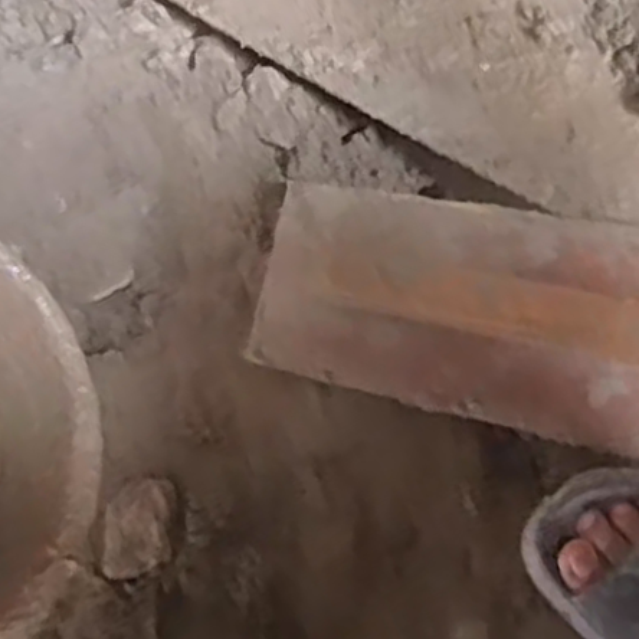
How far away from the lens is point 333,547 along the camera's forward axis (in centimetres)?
71.9

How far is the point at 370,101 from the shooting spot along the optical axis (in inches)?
30.85

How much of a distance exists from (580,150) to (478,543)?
30.4 centimetres

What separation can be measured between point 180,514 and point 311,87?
0.366 m

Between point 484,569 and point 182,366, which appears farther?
point 182,366

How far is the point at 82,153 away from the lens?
2.834ft

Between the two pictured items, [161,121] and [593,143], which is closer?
[593,143]

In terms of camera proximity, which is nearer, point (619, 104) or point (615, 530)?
point (615, 530)

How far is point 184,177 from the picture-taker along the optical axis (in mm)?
848

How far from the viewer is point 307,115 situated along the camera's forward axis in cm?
82.7

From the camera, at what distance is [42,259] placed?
2.770 ft

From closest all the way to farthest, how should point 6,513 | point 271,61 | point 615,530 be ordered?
point 6,513 → point 615,530 → point 271,61

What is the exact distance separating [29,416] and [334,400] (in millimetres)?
320

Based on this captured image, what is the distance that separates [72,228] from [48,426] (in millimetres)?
398

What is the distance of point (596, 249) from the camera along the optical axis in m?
0.700

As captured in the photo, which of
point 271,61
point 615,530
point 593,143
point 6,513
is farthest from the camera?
point 271,61

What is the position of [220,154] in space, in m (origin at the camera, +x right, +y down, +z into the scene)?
(-0.086, -0.144, 0.846)

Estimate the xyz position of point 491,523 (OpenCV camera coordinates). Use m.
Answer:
(0.124, 0.146, 0.718)

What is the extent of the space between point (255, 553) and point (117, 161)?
0.363 metres

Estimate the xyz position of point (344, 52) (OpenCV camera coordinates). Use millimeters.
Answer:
(21, -223, 800)

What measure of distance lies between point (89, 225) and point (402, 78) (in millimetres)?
298

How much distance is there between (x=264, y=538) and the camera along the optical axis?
725 mm

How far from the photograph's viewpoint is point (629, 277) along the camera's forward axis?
2.281 feet
